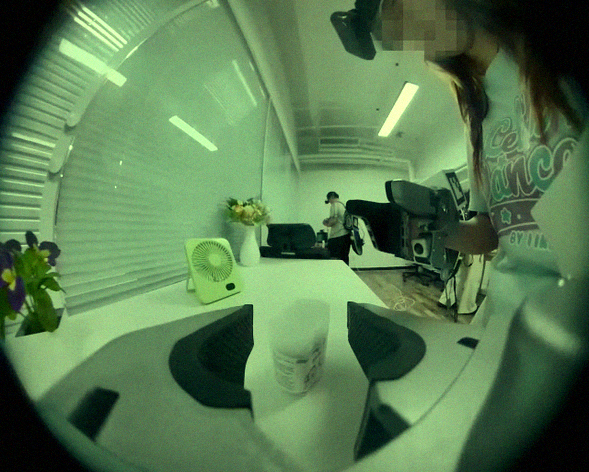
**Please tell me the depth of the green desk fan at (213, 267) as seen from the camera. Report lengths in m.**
roughly 0.31 metres

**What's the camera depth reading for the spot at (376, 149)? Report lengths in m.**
roughly 2.66 metres

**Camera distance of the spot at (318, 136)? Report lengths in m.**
roughly 2.89 metres

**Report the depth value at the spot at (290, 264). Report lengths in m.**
roughly 0.71 metres

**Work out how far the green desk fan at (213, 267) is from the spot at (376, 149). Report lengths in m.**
roughly 3.74 metres

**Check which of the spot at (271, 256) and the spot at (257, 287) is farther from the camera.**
the spot at (271, 256)

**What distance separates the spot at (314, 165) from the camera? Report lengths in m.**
roughly 3.33 metres

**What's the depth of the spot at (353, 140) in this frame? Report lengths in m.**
roughly 2.53 metres

